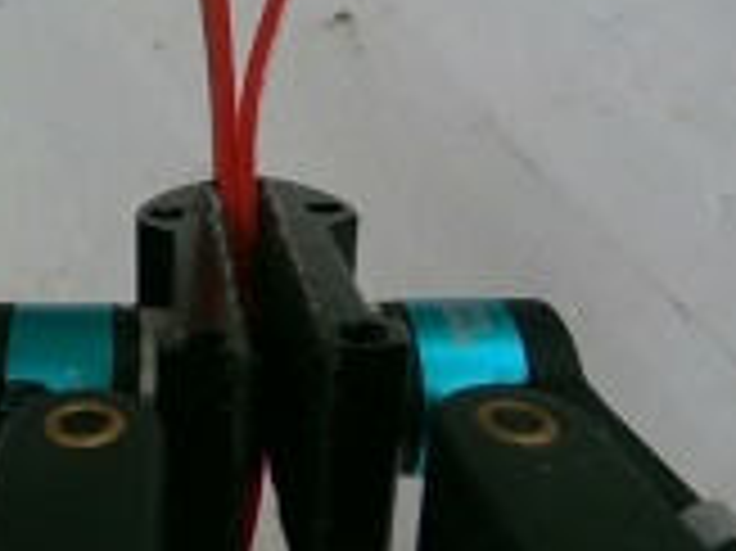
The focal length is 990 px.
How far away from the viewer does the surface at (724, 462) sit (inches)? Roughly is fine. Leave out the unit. 7
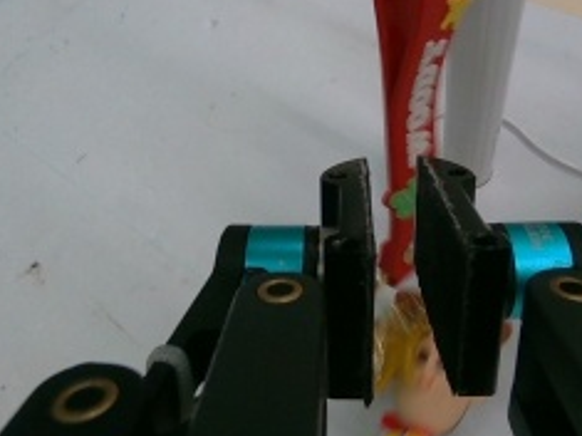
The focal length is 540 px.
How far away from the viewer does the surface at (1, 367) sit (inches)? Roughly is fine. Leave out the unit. 9
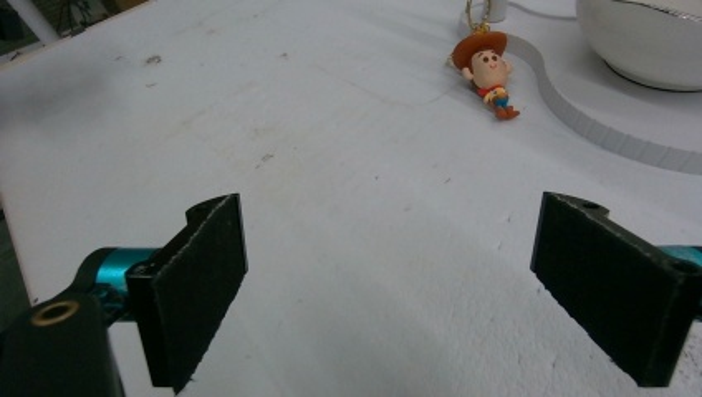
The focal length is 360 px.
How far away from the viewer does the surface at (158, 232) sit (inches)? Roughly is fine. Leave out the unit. 9
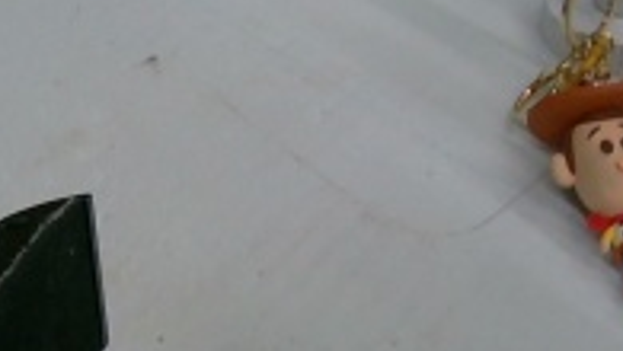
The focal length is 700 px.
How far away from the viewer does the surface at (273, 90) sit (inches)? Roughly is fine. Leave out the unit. 11
